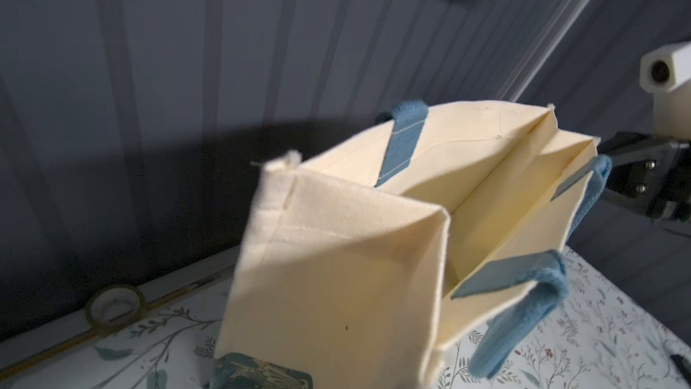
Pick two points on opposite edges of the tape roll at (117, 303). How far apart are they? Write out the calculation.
True size: about 4.2 cm
Edge pixels: (105, 287), (124, 326)
Apparent size = sqrt((124 - 105)^2 + (326 - 287)^2) = 43 px
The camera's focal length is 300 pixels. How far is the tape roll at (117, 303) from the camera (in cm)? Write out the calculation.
Depth = focal length * true size / apparent size = 300 * 4.2 / 43 = 29.3 cm
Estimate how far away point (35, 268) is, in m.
0.221
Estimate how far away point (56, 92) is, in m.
0.162
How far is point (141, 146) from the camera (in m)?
0.215
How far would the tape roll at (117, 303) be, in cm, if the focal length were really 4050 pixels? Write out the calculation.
Depth = focal length * true size / apparent size = 4050 * 4.2 / 43 = 395.6 cm
